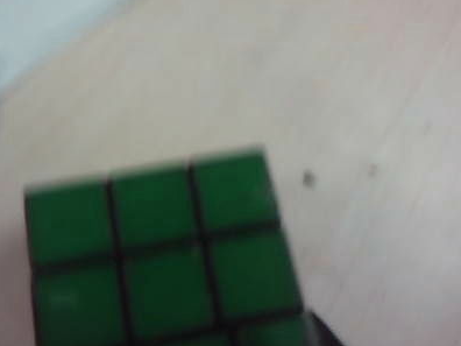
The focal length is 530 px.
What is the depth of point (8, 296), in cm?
16.3
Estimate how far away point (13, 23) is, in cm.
19.2
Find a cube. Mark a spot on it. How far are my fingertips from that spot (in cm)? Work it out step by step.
Where the fingertips would meet: at (139, 320), depth ≈ 9.5 cm
Cube: at (154, 199), depth ≈ 11.9 cm
Forward = object depth - fingertip depth = 11.9 - 9.5 = 2.4 cm
Right of the fingertips ≈ 0.1 cm
Down from the fingertips ≈ -1.7 cm
Total distance = √(forward² + right² + down²) = √(2.4² + 0.1² + (-1.7)²) = 2.9 cm
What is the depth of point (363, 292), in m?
0.175
